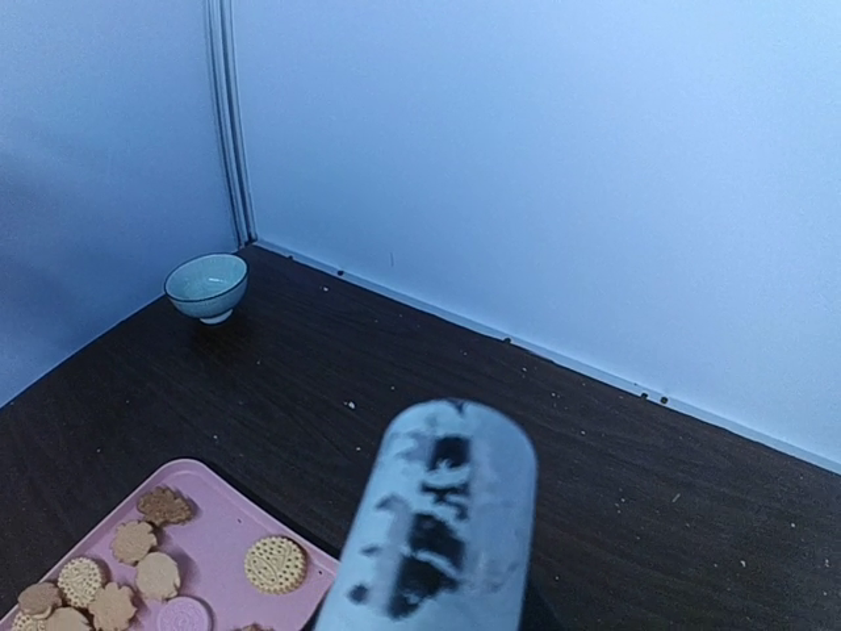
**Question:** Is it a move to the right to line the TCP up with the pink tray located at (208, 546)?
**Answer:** No.

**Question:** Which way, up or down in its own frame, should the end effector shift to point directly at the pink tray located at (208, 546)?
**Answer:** down

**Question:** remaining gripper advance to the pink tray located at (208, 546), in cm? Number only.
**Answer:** 13.4

